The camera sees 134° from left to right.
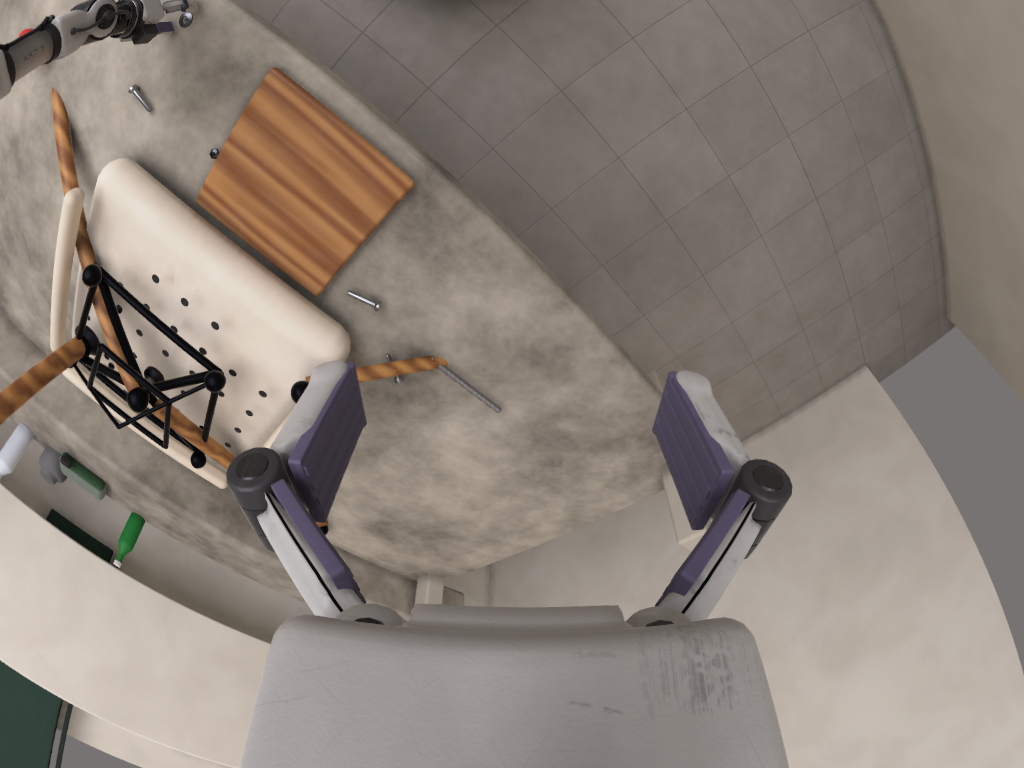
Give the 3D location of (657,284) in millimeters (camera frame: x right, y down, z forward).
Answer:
(578, -395, 1639)

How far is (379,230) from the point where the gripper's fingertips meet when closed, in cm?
70.8

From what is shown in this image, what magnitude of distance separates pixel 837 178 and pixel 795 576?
1.772 meters

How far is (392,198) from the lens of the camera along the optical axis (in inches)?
26.82

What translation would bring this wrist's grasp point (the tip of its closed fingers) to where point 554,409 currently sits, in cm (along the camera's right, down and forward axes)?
(10.2, 5.7, 90.7)

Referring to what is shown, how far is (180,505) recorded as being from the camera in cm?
115.2

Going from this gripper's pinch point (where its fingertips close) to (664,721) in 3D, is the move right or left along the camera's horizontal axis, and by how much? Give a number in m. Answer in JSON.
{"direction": "right", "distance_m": 0.019}

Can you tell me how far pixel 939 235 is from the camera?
132.6cm

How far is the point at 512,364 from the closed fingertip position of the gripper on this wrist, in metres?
0.815

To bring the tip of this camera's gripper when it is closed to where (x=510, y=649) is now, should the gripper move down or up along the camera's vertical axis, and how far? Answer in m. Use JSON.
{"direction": "down", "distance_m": 0.030}

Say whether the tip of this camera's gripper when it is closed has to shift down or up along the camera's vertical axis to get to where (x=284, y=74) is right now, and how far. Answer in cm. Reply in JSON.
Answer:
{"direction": "up", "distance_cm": 51.1}

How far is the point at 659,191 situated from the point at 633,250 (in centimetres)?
25.1

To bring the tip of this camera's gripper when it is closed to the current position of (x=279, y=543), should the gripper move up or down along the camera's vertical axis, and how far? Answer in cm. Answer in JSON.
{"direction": "down", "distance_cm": 3.1}

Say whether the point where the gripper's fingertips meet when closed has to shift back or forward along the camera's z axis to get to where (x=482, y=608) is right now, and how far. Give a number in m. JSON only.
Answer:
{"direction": "back", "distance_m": 0.078}

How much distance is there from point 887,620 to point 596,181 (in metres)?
2.161

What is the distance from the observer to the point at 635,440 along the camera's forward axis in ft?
3.679

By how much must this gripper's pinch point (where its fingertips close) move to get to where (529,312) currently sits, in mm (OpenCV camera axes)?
(35, -146, 725)

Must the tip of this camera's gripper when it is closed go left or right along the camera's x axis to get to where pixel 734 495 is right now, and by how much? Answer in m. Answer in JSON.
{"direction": "right", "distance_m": 0.051}

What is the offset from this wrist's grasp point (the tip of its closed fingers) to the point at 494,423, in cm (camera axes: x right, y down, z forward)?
(-4.3, 9.4, 94.0)

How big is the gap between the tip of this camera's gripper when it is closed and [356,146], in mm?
671
